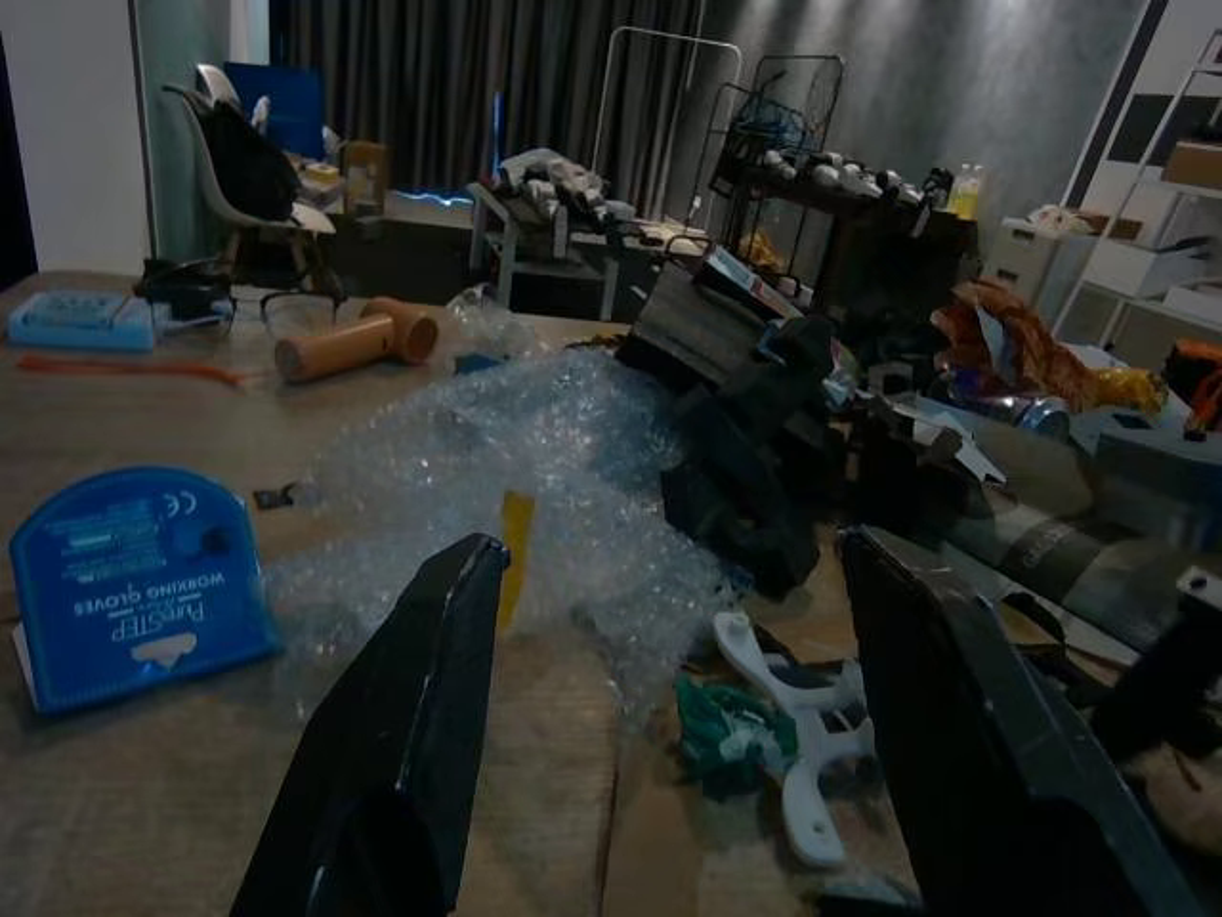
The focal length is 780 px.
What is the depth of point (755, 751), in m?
0.253
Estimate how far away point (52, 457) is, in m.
0.379
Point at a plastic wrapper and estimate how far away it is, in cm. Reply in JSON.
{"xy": [566, 428], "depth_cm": 35.8}
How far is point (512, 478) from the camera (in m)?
0.304
